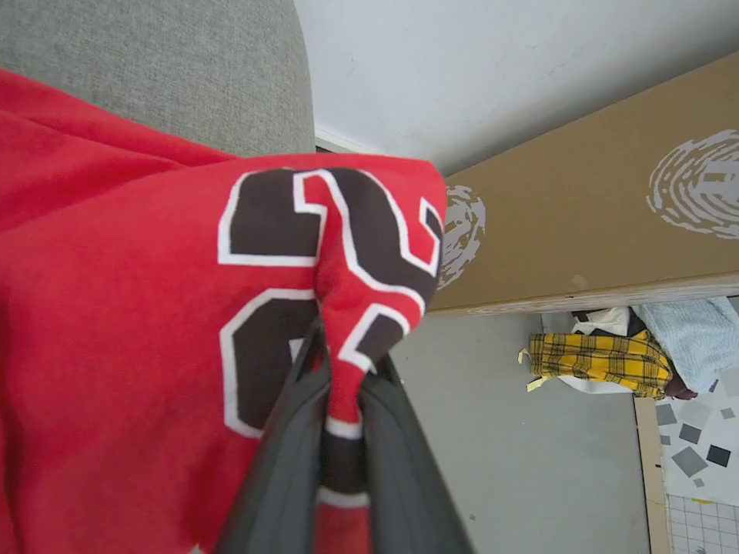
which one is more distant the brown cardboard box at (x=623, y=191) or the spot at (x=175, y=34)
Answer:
My answer is the brown cardboard box at (x=623, y=191).
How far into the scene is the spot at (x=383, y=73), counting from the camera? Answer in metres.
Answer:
I'd estimate 0.550 metres.
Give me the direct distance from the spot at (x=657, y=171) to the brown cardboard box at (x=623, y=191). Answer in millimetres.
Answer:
Estimated: 39 millimetres.
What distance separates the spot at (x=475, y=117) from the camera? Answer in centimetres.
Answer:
It's about 67.5 centimetres away.
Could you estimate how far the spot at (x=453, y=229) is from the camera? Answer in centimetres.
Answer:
Its depth is about 65.9 centimetres.
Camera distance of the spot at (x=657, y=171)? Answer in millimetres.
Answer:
I'd estimate 446 millimetres.
